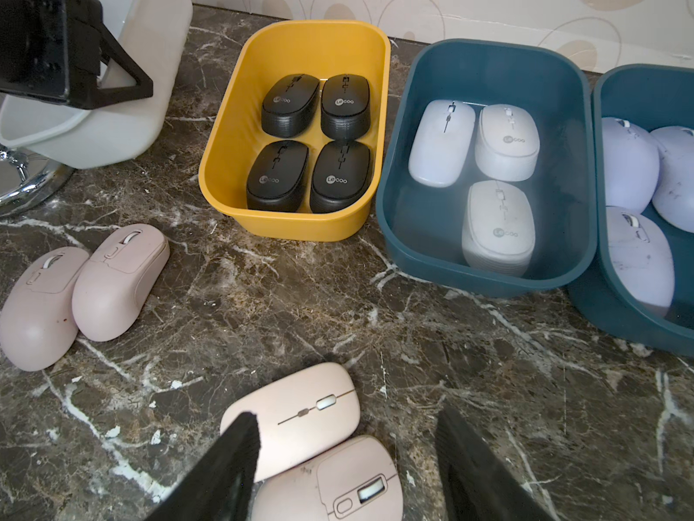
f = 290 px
Question: Estimate depth: point [590, 367].
Answer: 0.240 m.

Question: Point [370, 410] and point [234, 437]: which of them is farther from the lens?
Answer: Point [370, 410].

Question: How far does point [11, 188] lie from the point of view of this shot?
Answer: 0.332 m.

Question: I'd like the distance from the camera to point [217, 85].
Answer: 0.401 m.

